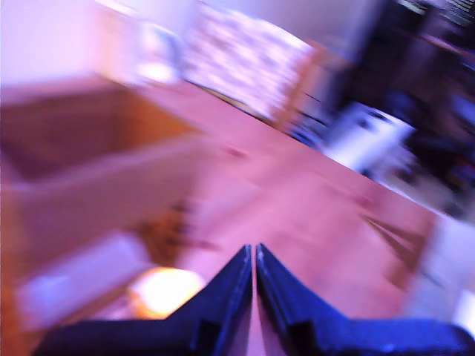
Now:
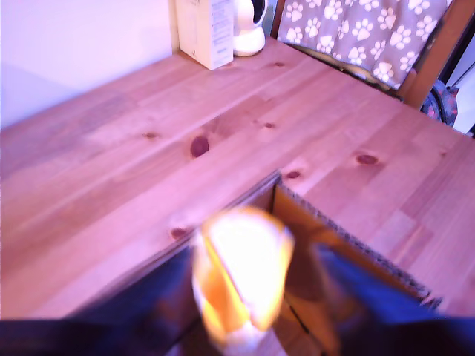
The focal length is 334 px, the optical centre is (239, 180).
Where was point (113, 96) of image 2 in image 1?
[29, 92]
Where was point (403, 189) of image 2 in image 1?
[259, 173]
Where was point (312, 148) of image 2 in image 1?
hidden
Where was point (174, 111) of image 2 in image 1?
hidden
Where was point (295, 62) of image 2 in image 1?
[194, 94]
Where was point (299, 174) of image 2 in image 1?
hidden
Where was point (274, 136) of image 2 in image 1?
hidden
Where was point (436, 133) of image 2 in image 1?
[290, 146]
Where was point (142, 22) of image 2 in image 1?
[67, 41]
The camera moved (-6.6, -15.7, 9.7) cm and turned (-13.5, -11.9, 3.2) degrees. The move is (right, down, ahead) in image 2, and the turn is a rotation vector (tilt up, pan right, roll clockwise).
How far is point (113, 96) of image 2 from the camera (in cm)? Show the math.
Same point in image 1: (29, 92)
Lens distortion: small
Corrected for the turn = (29, 92) rotated by (13.5, 11.9, -3.2) degrees = (96, 25)
Shift in y = 25 - 96 = -71 px
Pixels from centre = 25 - 180 = -155 px
Depth = (focal length * move down - pixels from centre * move ahead) / shift = (334 * (-15.7) - (-155) * 9.7) / (-71) = (-5243.8 - (-1503.5)) / (-71) = -3740.3 / (-71) = 52.7 cm
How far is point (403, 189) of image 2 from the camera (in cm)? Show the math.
Same point in image 1: (259, 173)
Lens distortion: small
Corrected for the turn = (259, 173) rotated by (13.5, 11.9, -3.2) degrees = (330, 87)
Shift in y = 87 - 189 = -102 px
Pixels from centre = 87 - 180 = -93 px
Depth = (focal length * move down - pixels from centre * move ahead) / shift = (334 * (-15.7) - (-93) * 9.7) / (-102) = (-5243.8 - (-902.1)) / (-102) = -4341.7 / (-102) = 42.6 cm
